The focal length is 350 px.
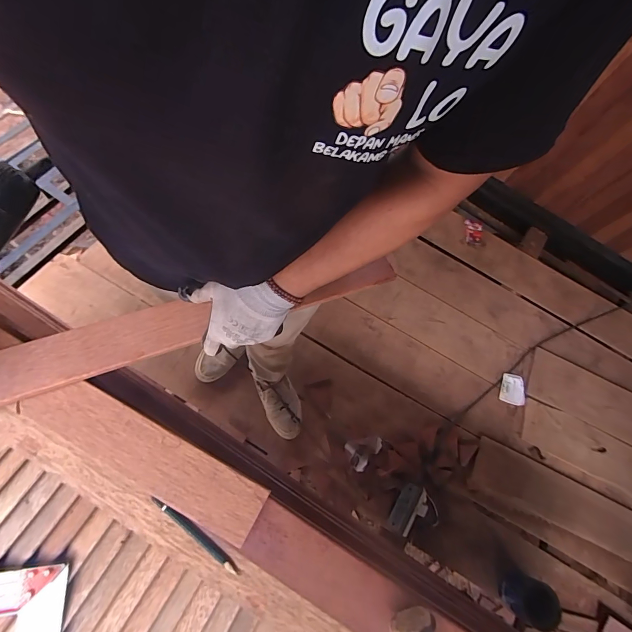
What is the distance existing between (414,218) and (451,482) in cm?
107.6

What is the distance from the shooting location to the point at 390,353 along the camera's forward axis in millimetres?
1259

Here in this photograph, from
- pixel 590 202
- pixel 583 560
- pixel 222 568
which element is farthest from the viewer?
pixel 590 202

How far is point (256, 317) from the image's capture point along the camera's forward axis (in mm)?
433

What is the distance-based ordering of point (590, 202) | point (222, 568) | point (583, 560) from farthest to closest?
point (590, 202) → point (583, 560) → point (222, 568)

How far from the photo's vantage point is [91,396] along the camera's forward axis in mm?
433

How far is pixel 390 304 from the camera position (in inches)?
51.25

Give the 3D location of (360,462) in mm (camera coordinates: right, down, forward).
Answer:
(137, 446, 1111)

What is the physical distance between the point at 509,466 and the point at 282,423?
2.450 feet

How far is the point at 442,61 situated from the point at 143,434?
0.458m

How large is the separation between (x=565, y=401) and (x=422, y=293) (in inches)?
24.89

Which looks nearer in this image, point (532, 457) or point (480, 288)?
point (532, 457)

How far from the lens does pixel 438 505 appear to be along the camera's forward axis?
43.08 inches

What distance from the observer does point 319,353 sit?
124.6 centimetres

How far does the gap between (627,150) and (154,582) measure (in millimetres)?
1503

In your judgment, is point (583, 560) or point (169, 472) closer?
point (169, 472)

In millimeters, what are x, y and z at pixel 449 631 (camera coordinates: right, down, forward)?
(157, 368, 433)

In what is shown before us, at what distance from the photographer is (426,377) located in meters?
1.246

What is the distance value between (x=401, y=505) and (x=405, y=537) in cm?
8.6

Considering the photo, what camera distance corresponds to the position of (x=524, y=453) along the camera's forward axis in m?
1.197

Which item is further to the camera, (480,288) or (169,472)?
(480,288)

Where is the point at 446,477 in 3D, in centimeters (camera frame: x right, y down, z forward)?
(41.2, 50.7, 113.9)

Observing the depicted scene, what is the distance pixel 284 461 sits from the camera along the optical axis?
112.2 cm
